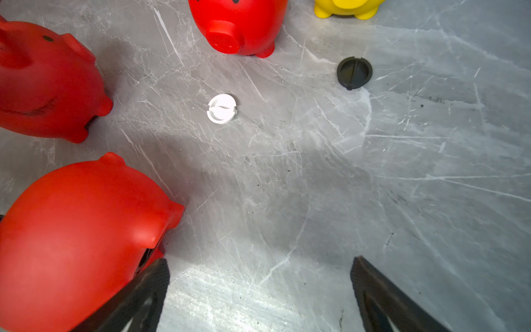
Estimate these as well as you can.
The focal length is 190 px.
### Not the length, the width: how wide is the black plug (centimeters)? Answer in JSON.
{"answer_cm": 3.6}

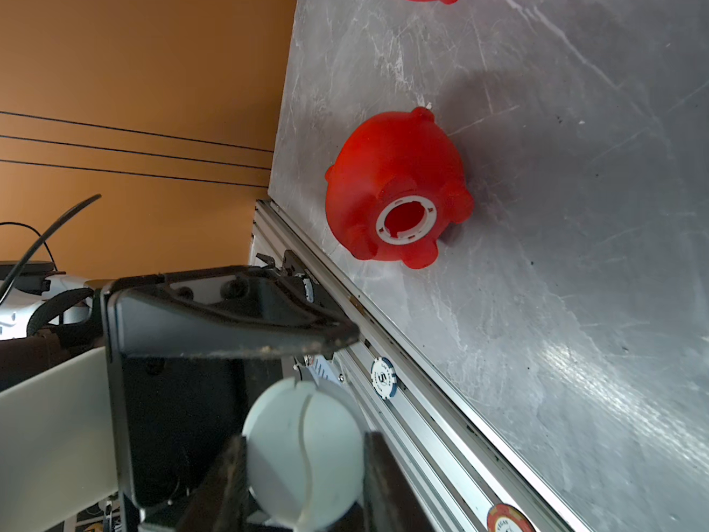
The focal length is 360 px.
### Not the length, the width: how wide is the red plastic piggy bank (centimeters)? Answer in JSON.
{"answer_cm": 9.9}

